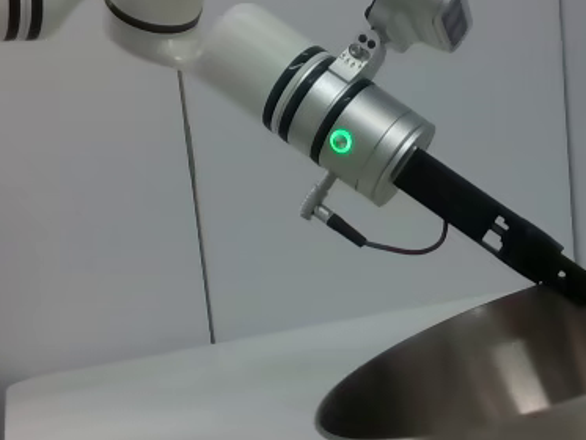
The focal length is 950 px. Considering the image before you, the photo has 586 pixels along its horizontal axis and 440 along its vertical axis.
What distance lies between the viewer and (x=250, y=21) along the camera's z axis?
55.5 centimetres

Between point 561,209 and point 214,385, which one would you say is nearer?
point 214,385

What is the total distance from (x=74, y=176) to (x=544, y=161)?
0.468m

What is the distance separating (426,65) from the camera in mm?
927

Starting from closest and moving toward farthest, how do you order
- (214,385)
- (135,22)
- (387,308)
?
(135,22), (214,385), (387,308)

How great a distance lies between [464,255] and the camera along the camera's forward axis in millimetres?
962

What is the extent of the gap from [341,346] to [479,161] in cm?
24.9

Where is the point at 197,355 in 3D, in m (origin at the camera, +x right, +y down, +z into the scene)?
(-0.087, 0.124, 0.881)

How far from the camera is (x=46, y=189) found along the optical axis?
0.847 metres

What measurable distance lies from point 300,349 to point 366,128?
0.370m

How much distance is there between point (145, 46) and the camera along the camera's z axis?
0.569 metres

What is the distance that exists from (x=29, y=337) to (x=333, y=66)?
0.446 m

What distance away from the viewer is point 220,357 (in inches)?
34.10

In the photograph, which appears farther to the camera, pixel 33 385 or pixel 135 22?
pixel 33 385

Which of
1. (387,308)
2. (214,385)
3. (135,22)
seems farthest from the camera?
(387,308)

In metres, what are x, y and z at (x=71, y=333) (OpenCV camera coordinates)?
(-0.195, 0.101, 0.868)

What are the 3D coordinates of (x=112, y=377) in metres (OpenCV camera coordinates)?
(-0.156, 0.137, 0.844)

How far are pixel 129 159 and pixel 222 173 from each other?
0.084 meters

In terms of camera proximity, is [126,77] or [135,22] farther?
[126,77]

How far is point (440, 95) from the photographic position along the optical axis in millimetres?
935

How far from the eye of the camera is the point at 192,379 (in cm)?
81.1

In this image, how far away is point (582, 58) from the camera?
3.074ft

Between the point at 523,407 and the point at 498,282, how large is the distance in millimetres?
441
